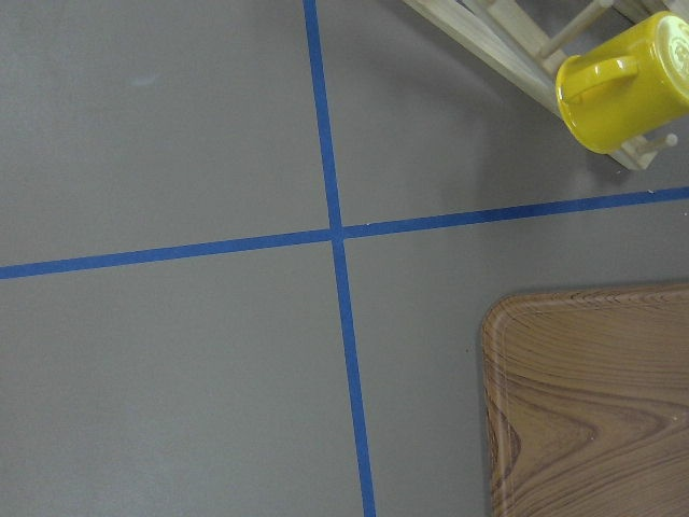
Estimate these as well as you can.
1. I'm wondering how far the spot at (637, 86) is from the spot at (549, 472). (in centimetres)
29.8 cm.
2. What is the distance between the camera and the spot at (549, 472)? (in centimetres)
40.7 cm.
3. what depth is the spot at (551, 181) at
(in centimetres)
41.5 cm.
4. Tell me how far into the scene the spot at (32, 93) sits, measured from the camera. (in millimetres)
408 mm.
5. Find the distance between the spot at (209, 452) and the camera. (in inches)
16.5 in.
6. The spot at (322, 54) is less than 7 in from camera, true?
No.
